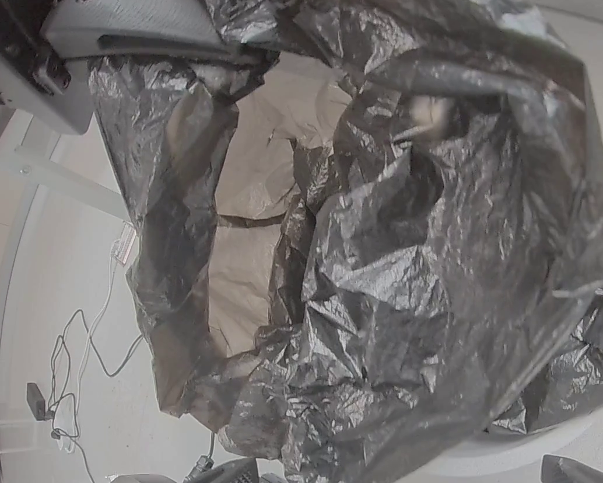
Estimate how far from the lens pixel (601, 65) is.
34.9 centimeters
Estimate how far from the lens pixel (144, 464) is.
61.2 centimeters
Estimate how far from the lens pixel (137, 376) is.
69.3 centimeters
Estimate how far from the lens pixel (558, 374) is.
9.7 centimeters
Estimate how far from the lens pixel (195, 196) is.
12.6 centimeters
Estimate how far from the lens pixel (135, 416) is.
66.7 centimeters
